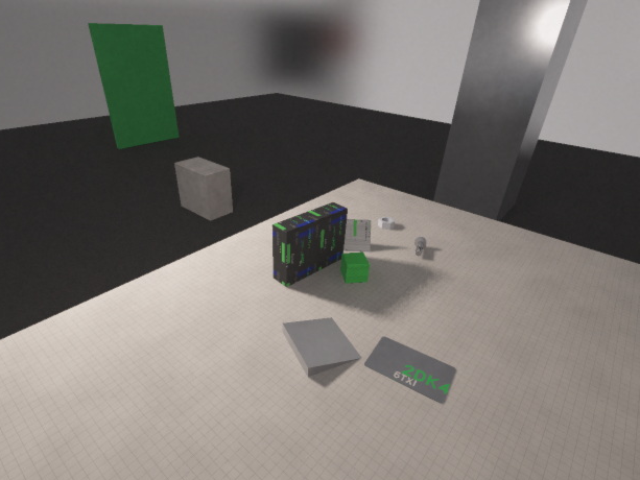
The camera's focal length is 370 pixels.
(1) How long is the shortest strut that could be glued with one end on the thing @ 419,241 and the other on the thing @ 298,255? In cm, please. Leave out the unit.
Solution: 11.7
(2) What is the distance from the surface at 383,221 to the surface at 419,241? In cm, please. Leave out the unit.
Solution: 8.4
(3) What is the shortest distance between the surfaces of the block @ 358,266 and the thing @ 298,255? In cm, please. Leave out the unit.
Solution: 2.0
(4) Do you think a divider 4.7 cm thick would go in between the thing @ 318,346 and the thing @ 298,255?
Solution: Yes
